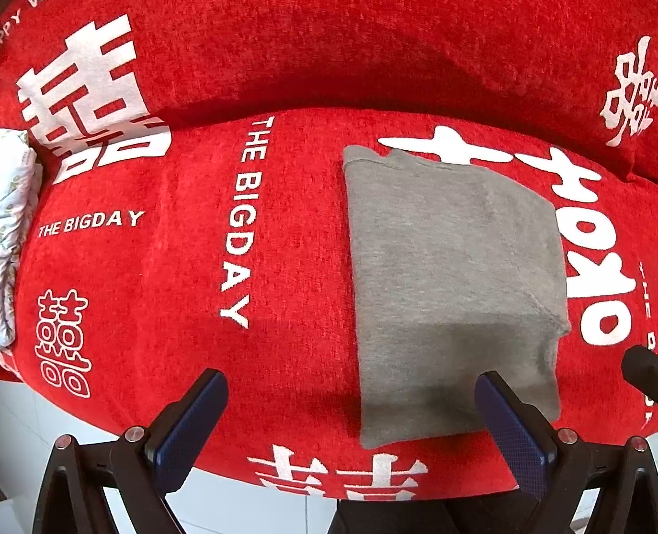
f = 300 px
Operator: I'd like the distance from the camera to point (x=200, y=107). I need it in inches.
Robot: Around 13.9 inches
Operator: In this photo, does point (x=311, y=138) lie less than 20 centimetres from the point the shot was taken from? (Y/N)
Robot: N
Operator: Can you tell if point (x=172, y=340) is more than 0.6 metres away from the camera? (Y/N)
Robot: N
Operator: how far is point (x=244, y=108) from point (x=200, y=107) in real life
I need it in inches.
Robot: Around 2.7 inches
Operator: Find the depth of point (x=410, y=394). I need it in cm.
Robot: Around 21.9 centimetres
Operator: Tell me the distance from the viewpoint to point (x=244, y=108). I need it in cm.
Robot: Around 36.4 centimetres
